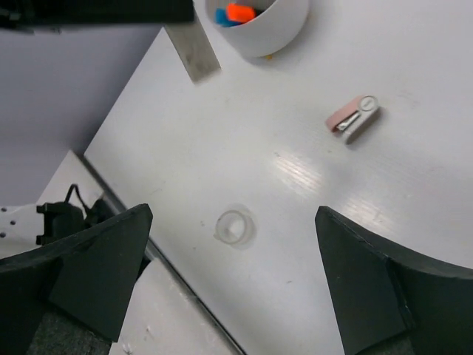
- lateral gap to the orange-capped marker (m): right: 0.002
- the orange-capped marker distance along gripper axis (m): 0.335
